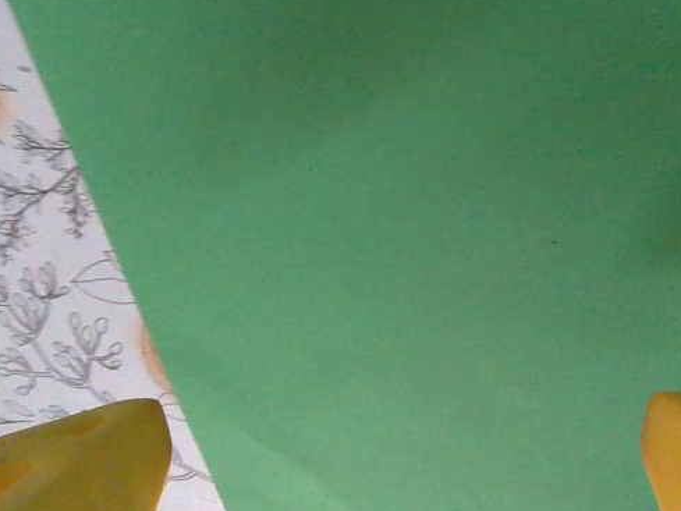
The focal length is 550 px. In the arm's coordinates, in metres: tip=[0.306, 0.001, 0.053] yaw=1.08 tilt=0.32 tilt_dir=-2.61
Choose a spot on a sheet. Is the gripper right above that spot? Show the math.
Sheet: at (451, 188)
Where the gripper would land: (450, 317)
Offset right in the picture ≈ 0.000 m
Offset up in the picture ≈ 0.033 m
Picture right, in the arm's axes = (cos(yaw), sin(yaw)) = (cos(1.08), sin(1.08)) = (0.471, 0.882)
Picture up, in the arm's axes = (-sin(yaw), cos(yaw)) = (-0.882, 0.471)
Move = offset right × picture right + offset up × picture up = 0.000 × (0.471, 0.882) + 0.033 × (-0.882, 0.471) = (-0.029, 0.016) m
Goal = tip + move = (0.306, 0.001) + (-0.029, 0.016) = (0.277, 0.017) m
Distance to move = √((-0.029)² + 0.016²) = 0.033 m
Lined up (within 0.02 m)? 0.033 ≥ 0.02, so no
